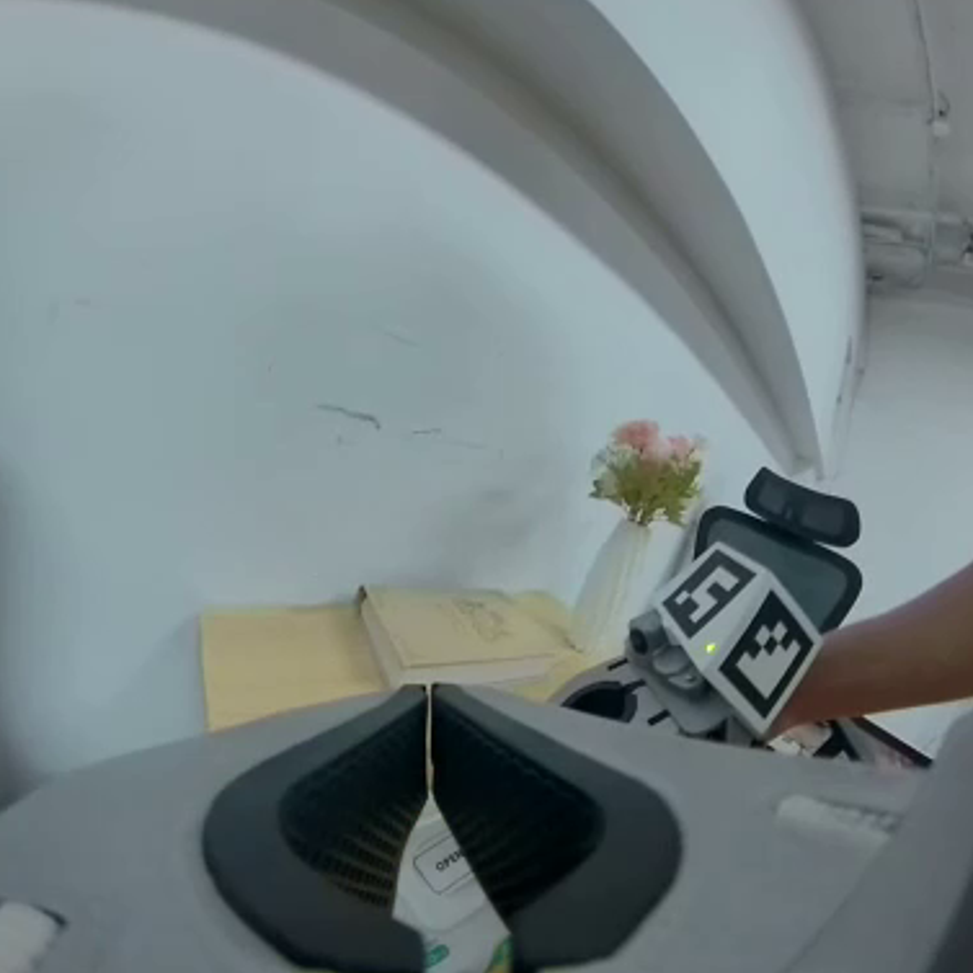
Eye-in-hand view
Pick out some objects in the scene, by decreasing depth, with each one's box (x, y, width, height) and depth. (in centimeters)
white vase: [573, 519, 77, 134], 54.6 cm
pink flower bouquet: [591, 421, 114, 106], 46.4 cm
beige book: [359, 586, 214, 101], 41.7 cm

